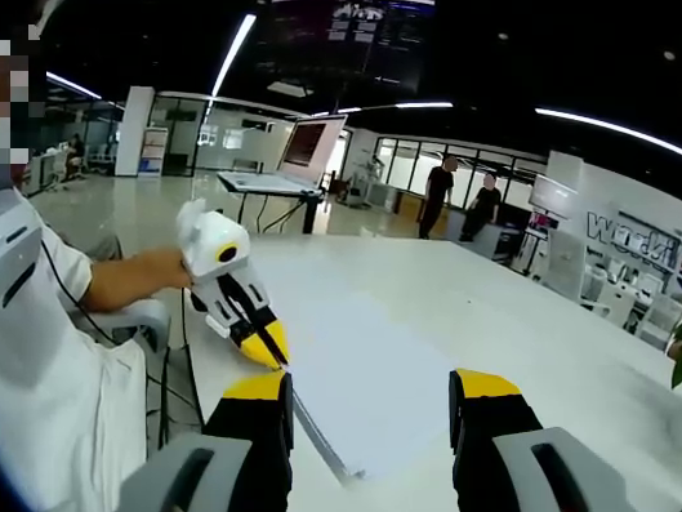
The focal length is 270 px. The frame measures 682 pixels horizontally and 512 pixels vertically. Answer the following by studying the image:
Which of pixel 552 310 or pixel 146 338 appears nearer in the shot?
pixel 146 338

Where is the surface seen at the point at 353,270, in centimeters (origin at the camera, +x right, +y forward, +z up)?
(3.2, 67.9, -3.5)

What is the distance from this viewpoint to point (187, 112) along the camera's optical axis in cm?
456.9

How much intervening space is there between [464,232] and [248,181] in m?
4.193

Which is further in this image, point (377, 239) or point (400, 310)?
point (377, 239)

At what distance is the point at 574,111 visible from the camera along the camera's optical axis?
2157 millimetres

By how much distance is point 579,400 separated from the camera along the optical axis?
27.0cm

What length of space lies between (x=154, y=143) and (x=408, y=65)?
607.4cm

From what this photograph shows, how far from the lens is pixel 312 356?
1.112 feet

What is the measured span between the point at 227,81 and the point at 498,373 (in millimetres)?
5831

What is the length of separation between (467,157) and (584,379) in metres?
5.492

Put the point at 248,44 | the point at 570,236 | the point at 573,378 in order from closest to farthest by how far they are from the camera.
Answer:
the point at 573,378 → the point at 570,236 → the point at 248,44

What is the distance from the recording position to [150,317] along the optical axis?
41.5 cm

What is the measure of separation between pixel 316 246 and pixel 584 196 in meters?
5.054

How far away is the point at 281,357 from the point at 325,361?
6.5 cm

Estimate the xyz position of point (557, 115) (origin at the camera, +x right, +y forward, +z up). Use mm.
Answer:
(2769, 2347, 1891)

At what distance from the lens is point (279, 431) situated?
6.4cm

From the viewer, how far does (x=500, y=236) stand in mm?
3966

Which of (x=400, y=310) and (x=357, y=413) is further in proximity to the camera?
(x=400, y=310)

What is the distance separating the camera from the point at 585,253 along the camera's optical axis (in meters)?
1.067

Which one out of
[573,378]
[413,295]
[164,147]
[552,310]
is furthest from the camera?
[164,147]

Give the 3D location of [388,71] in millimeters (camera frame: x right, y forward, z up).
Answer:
(127, 665, 551)

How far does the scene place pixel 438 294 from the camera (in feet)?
2.069
